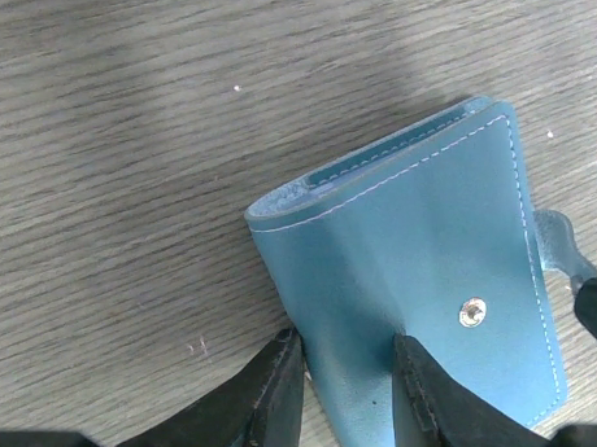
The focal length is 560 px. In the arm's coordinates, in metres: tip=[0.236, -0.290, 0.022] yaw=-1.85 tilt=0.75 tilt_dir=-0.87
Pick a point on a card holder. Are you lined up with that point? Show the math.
Card holder: at (393, 236)
Going straight down, the gripper lands at: (342, 346)
Error right in the image ≈ 0.009 m
Error up in the image ≈ 0.031 m
Image right, in the arm's axes = (cos(yaw), sin(yaw)) = (cos(-1.85), sin(-1.85)) = (-0.276, -0.961)
Image up, in the arm's axes = (-sin(yaw), cos(yaw)) = (0.961, -0.276)
Move = error right × image right + error up × image up = 0.009 × (-0.276, -0.961) + 0.031 × (0.961, -0.276) = (0.027, -0.017) m
Target = tip + move = (0.236, -0.290) + (0.027, -0.017) = (0.263, -0.307) m
Distance to move = √(0.027² + (-0.017)²) = 0.032 m
Lined up (within 0.02 m)? 0.032 ≥ 0.02, so no
